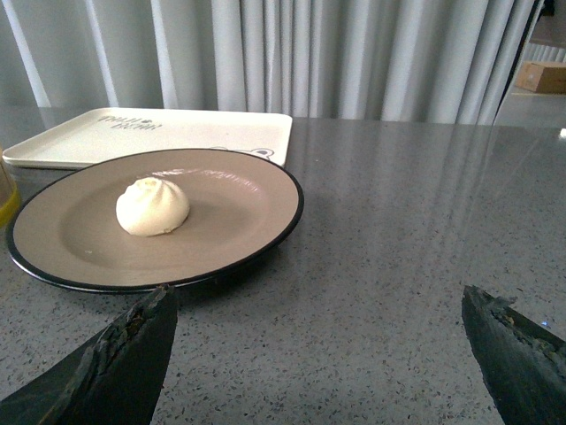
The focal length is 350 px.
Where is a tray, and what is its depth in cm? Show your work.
Pixel: (103, 135)
Edges: (27, 139), (289, 135)
Span in the image = sqrt((289 - 27)^2 + (139 - 135)^2) = 262 px
Actual span ≈ 40.4 cm
Depth = focal length * actual span / span in the image = 350 * 40.4 / 262 = 54.0 cm
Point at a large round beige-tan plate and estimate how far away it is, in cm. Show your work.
Pixel: (67, 239)
Edges: (8, 243), (302, 197)
Span in the image = sqrt((302 - 8)^2 + (243 - 197)^2) = 298 px
Actual span ≈ 20.9 cm
Depth = focal length * actual span / span in the image = 350 * 20.9 / 298 = 24.5 cm
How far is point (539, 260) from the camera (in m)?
0.305
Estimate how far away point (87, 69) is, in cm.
72.7
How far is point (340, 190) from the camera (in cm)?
42.2
